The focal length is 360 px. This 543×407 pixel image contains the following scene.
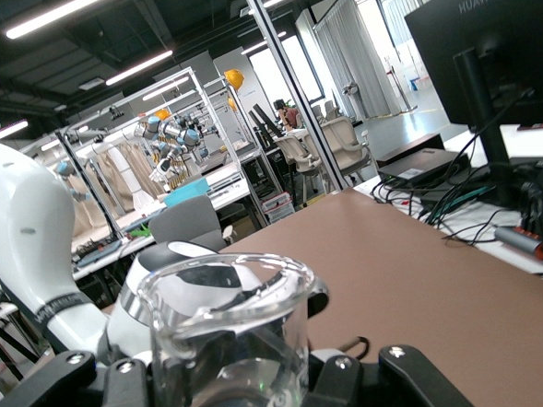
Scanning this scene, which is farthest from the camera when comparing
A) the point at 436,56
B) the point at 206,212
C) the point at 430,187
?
the point at 206,212

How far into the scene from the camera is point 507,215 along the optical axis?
2.317ft

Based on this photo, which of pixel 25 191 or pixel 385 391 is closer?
pixel 385 391

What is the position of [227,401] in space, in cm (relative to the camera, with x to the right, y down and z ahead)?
(-1.4, 6.5, 11.7)

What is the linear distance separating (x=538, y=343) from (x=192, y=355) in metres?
0.477

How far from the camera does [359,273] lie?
0.761 metres

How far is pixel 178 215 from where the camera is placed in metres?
2.325

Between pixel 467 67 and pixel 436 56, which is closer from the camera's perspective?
pixel 467 67

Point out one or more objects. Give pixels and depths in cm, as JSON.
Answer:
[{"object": "cup", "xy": [230, 331], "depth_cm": 12.5}]

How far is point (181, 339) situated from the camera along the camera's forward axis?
12.3 cm

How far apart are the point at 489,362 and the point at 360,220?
601 mm

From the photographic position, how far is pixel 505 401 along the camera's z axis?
1.257ft

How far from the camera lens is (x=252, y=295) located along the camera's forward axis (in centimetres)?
16.2

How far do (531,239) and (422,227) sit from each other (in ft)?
0.817

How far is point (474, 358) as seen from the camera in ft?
1.468

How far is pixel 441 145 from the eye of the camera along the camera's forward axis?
48.65 inches

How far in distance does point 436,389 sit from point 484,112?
76.5 cm

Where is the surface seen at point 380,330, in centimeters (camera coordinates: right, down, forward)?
(17.4, 20.3, 57.2)
